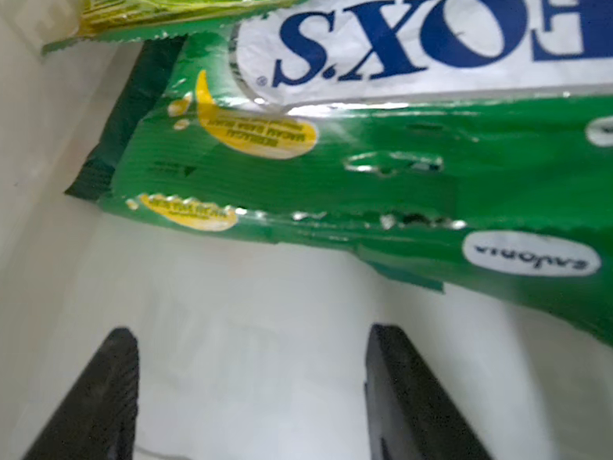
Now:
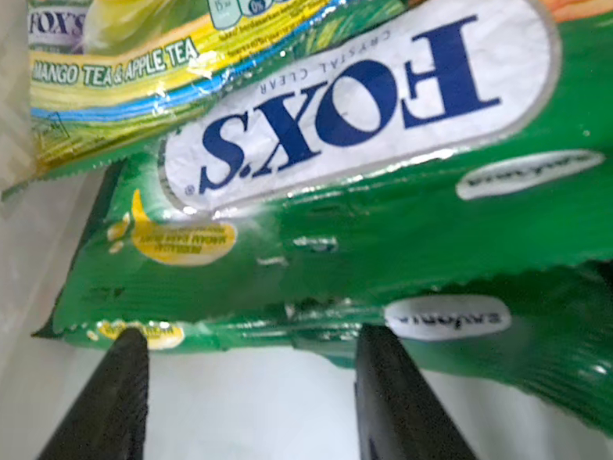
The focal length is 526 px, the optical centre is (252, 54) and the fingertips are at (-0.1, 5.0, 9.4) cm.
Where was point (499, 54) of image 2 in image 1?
out of view
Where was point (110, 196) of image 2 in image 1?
[168, 71]
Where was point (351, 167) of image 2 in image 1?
[462, 90]
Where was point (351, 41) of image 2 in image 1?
out of view
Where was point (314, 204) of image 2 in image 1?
[412, 120]
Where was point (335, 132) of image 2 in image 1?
[445, 51]
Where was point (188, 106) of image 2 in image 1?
out of view
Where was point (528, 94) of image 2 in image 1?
out of view
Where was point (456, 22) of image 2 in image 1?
out of view
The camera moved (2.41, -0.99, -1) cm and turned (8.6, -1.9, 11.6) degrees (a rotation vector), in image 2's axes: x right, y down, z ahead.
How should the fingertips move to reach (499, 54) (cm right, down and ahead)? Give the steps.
In image 1: out of view, so can't triangulate
Estimated depth: about 10.7 cm
Right of the camera = (x - centre x) * depth / focal length = (499 - 252) * 10.7 / 526 = 5.0 cm
Down from the camera = (y - centre y) * depth / focal length = (54 - 54) * 10.7 / 526 = 0.0 cm
Offset = (right, down, depth) - fingertips = (5.0, 0.0, 10.7) - (-0.1, 5.0, 9.4) = (5.1, -5.0, 1.3) cm
Between the fingers? no
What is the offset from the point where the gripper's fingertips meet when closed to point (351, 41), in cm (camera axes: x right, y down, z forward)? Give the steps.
In image 1: out of view, so can't triangulate
Estimated depth: about 12.4 cm
Right of the camera = (x - centre x) * depth / focal length = (351 - 252) * 12.4 / 526 = 2.3 cm
Down from the camera = (y - centre y) * depth / focal length = (41 - 54) * 12.4 / 526 = -0.3 cm
Offset = (right, down, depth) - fingertips = (2.3, -0.3, 12.4) - (-0.1, 5.0, 9.4) = (2.4, -5.3, 3.0) cm
Between the fingers? no
